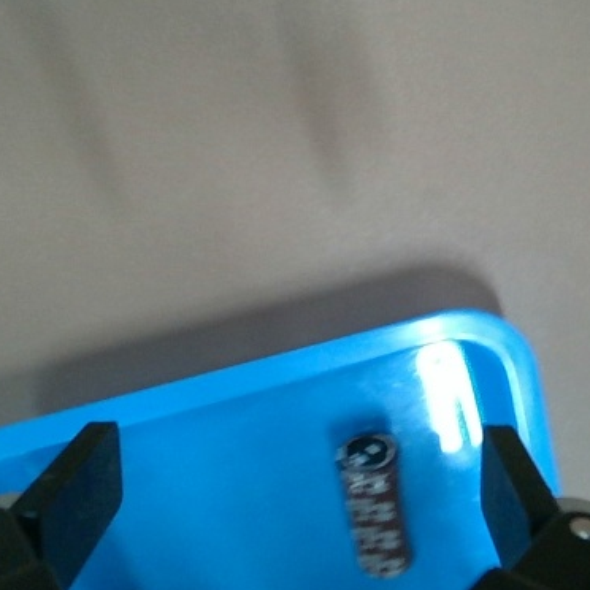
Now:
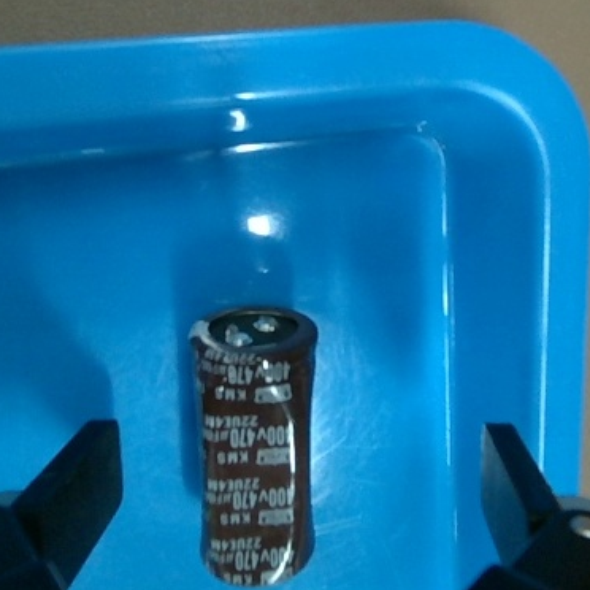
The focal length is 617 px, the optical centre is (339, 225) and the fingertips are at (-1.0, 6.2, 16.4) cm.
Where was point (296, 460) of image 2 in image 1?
[397, 516]
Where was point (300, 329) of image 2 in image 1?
[389, 452]
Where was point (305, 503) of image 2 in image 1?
[405, 537]
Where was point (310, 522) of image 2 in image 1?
[409, 546]
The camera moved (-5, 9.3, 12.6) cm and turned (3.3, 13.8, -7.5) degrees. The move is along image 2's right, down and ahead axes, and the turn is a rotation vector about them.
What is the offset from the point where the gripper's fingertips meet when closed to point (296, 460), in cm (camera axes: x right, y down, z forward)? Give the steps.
Same point in image 1: (397, 516)
Lens distortion: small
Corrected for the turn = (397, 516) rotated by (-3.3, -13.8, 7.5) degrees = (205, 561)
Parallax in y = 561 - 460 = 101 px
Pixels from centre = 561 - 225 = 336 px
Depth = (focal length * move down - pixels from centre * move ahead) / parallax = (617 * 9.3 - 336 * 12.6) / 101 = (5738.1 - 4233.6) / 101 = 1504.5 / 101 = 14.9 cm
Right of the camera = (x - centre x) * depth / focal length = (296 - 339) * 14.9 / 617 = -1.0 cm
Down from the camera = (y - centre y) * depth / focal length = (460 - 225) * 14.9 / 617 = 5.7 cm
Offset = (right, down, depth) - fingertips = (-1.0, 5.7, 14.9) - (-1.0, 6.2, 16.4) = (0.0, -0.5, -1.5) cm
Is that point where the fingertips would close? yes
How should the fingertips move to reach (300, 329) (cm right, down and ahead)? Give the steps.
Same point in image 1: (389, 452)
Lens distortion: small
Corrected for the turn = (389, 452) rotated by (-3.3, -13.8, 7.5) degrees = (205, 492)
Parallax in y = 492 - 329 = 163 px
Pixels from centre = 492 - 225 = 267 px
Depth = (focal length * move down - pixels from centre * move ahead) / parallax = (617 * 9.3 - 267 * 12.6) / 163 = (5738.1 - 3364.2) / 163 = 2373.9 / 163 = 14.6 cm
Right of the camera = (x - centre x) * depth / focal length = (300 - 339) * 14.6 / 617 = -0.9 cm
Down from the camera = (y - centre y) * depth / focal length = (329 - 225) * 14.6 / 617 = 2.5 cm
Offset = (right, down, depth) - fingertips = (-0.9, 2.5, 14.6) - (-1.0, 6.2, 16.4) = (0.1, -3.7, -1.8) cm
Is that point where the fingertips would close? no
